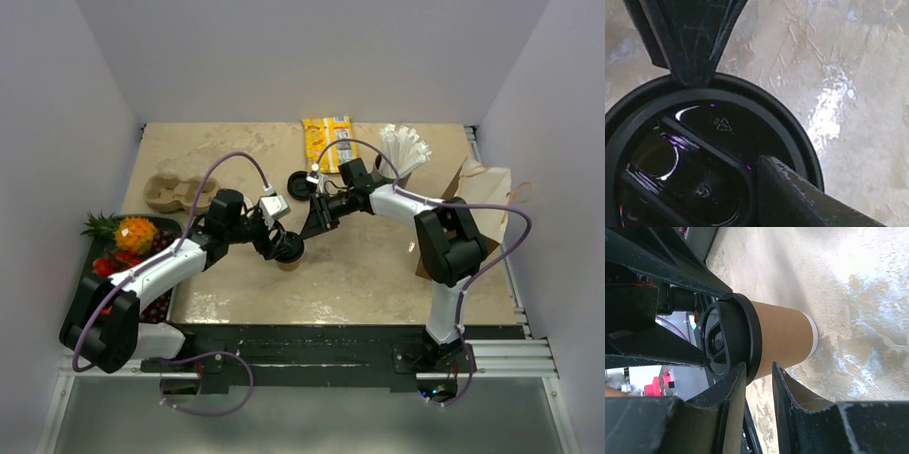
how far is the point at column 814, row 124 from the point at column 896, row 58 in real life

~2.8 in

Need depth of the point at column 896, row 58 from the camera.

~12.1 in

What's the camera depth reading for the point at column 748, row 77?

~11.0 in

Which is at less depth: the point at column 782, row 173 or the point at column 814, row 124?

The point at column 782, row 173

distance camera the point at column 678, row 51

~5.9 in

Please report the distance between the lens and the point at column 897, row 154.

~11.5 in

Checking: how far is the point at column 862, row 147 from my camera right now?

~11.3 in

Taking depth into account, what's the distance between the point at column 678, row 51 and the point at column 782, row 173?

~2.1 in

